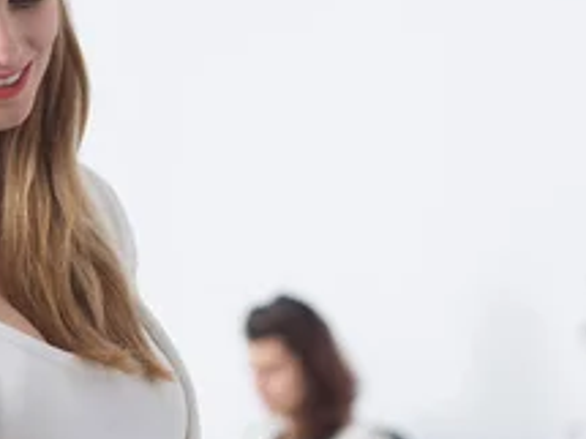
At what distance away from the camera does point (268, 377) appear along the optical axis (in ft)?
29.2

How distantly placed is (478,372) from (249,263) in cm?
112

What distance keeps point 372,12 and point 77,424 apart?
23.6 ft

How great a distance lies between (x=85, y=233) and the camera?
105 inches

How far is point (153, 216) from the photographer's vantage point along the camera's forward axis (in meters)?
10.5

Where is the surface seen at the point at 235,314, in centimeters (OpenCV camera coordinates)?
(-14, 24, 1015)

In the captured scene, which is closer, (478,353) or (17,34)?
(17,34)

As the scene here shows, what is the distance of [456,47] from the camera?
922 cm

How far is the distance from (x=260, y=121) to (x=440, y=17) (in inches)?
35.4

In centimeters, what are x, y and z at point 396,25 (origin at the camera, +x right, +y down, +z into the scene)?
(24, -45, 948)

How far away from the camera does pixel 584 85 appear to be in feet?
28.4

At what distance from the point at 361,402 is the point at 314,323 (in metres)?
0.88

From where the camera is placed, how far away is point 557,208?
876 cm

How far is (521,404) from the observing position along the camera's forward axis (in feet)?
29.4

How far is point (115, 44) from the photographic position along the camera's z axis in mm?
10699

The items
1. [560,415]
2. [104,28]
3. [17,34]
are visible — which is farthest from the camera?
[104,28]

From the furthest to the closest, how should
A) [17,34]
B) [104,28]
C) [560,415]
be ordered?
1. [104,28]
2. [560,415]
3. [17,34]

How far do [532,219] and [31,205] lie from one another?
20.7 feet

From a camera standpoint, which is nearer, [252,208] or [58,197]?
[58,197]

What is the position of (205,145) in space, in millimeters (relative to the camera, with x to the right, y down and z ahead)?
(-221, -187, 10298)

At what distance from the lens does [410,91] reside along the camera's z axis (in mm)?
9434

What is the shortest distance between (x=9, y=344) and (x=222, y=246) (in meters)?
7.77
